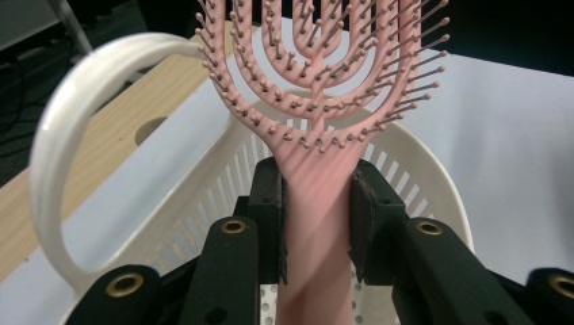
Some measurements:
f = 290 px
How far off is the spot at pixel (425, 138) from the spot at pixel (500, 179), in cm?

6.9

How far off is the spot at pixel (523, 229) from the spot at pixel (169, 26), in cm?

149.9

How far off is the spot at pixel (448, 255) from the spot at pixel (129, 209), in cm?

23.1

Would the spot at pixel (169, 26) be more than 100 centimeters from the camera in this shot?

yes

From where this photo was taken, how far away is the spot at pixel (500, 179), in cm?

24.9

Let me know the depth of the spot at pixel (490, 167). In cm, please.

25.8

